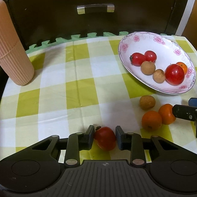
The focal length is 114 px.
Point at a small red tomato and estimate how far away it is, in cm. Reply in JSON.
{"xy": [105, 139], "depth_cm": 14.2}
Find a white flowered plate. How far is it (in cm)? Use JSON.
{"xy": [158, 48], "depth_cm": 24.7}
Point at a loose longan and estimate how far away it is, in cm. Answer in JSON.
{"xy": [147, 102], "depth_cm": 17.7}
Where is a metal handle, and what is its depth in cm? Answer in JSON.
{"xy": [96, 9], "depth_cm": 20.5}
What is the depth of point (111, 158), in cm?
15.6
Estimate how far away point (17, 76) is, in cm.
17.4
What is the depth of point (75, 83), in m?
0.21
